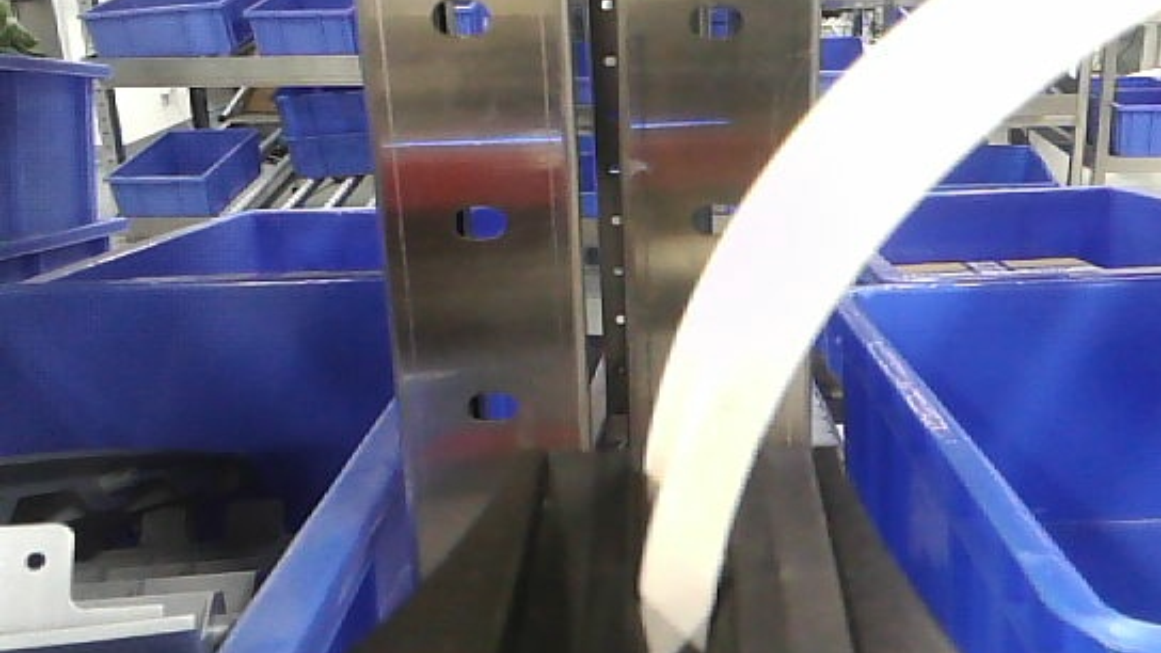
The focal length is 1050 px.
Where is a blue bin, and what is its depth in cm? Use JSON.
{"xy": [50, 178], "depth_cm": 88.7}
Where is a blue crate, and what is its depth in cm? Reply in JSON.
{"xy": [1117, 498], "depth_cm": 68.5}
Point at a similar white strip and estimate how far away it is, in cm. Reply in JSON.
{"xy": [1016, 20], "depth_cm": 9.1}
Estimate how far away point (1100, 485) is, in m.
0.686
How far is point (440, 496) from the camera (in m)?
0.256
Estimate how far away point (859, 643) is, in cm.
8.1
